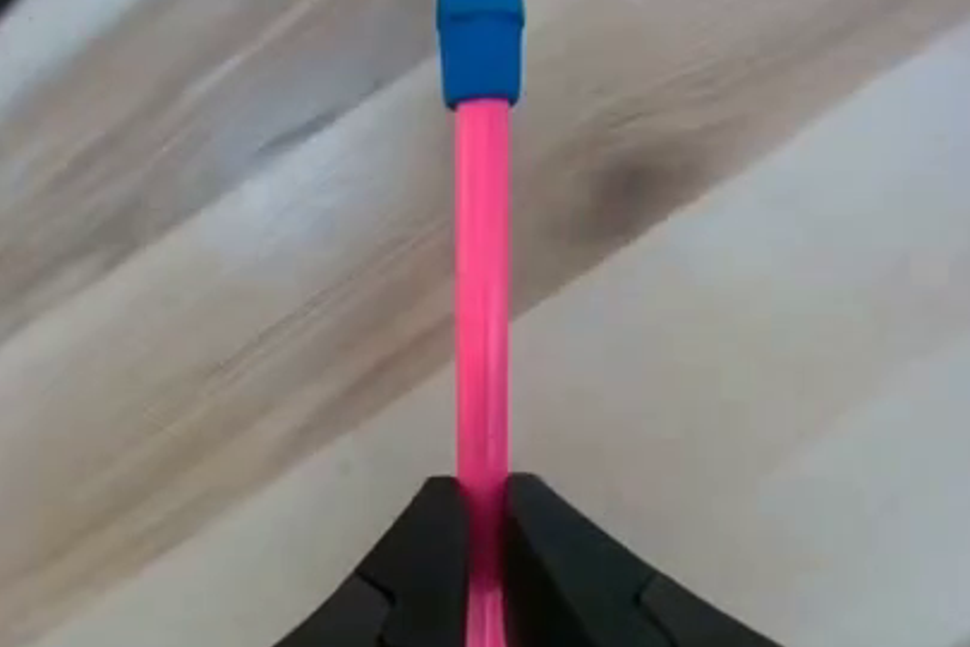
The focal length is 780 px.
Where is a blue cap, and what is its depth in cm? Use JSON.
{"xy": [473, 80], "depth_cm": 10.0}
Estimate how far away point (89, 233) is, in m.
0.130
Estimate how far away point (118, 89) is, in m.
0.130
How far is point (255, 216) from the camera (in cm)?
13.0
